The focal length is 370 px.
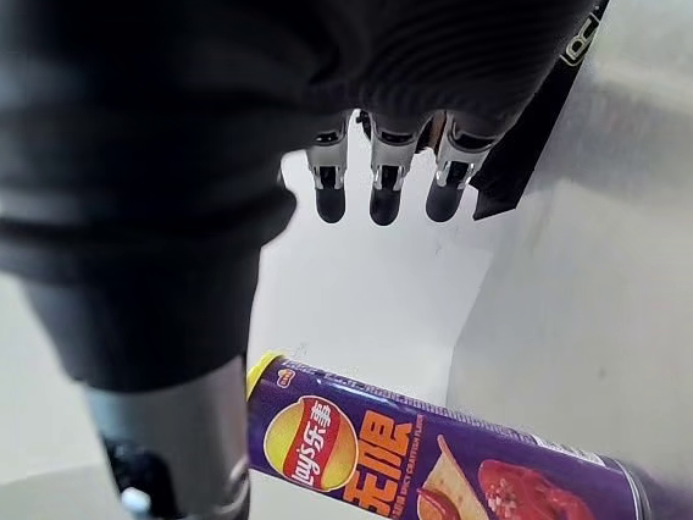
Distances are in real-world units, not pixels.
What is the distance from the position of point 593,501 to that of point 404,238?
1.942 feet

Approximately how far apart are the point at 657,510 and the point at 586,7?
0.20 m

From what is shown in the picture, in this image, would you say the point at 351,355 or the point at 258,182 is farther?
the point at 351,355

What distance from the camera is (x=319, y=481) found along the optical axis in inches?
6.30

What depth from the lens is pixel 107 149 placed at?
44 mm

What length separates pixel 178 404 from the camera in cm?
6.1

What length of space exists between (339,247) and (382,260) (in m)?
0.09

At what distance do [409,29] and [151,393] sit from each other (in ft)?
0.24

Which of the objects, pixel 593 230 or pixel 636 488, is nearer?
pixel 636 488

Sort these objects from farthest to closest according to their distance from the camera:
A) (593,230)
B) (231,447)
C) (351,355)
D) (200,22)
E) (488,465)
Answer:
(351,355)
(593,230)
(488,465)
(231,447)
(200,22)

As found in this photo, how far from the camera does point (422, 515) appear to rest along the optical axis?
0.16 m

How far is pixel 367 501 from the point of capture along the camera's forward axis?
0.16 meters

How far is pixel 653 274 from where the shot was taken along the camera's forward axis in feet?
0.70

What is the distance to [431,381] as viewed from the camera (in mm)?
704

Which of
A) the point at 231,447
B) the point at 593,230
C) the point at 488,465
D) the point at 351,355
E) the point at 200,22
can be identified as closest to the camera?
the point at 200,22

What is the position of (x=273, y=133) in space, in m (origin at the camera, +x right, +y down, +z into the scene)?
(-0.011, -0.018, 0.054)

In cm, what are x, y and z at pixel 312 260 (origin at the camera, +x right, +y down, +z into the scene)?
(-6.9, 0.2, 74.4)

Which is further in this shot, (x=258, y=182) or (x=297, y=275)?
(x=297, y=275)

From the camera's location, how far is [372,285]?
0.73 metres

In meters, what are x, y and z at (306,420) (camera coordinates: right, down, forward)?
(-0.018, 0.074, 0.163)

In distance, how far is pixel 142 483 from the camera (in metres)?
0.06

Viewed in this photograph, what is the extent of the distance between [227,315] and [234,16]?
42 mm

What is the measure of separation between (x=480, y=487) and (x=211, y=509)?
0.13m
